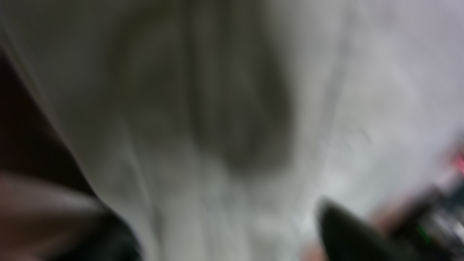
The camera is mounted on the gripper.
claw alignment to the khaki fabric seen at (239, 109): 0.003 m to the right, 0.041 m up
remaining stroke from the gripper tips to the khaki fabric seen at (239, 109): 0.011 m
